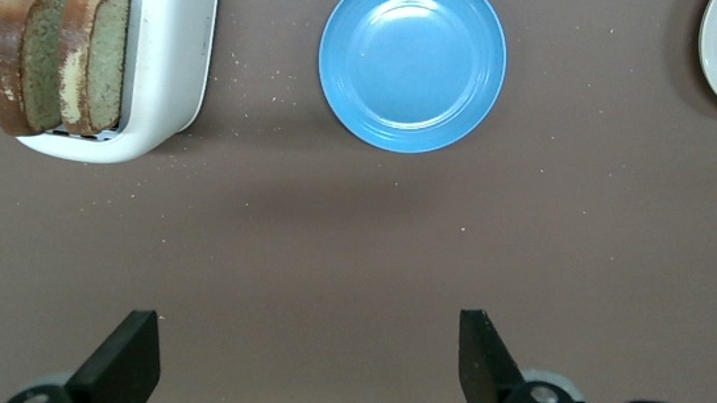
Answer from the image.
horizontal and vertical gripper correction for the bread slice located at (x=94, y=26) ... 14.9 centimetres left / 11.2 centimetres up.
vertical aim offset for the blue plate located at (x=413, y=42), gripper frame ... 12.0 centimetres up.
lateral gap from the gripper to the blue plate ... 8.5 centimetres right.
